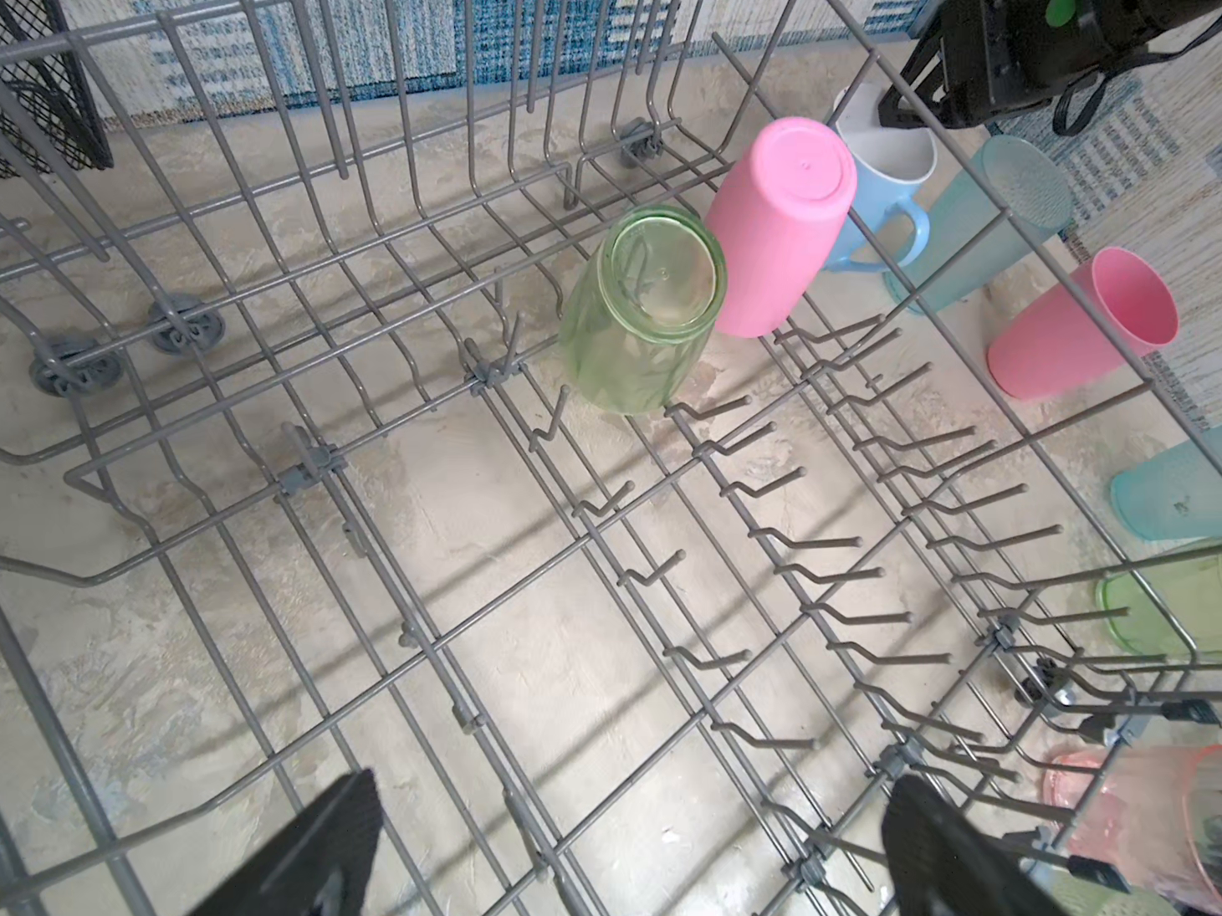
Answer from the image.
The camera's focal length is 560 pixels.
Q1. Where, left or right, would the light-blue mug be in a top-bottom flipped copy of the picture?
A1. Right

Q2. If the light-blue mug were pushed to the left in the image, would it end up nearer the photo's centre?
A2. Yes

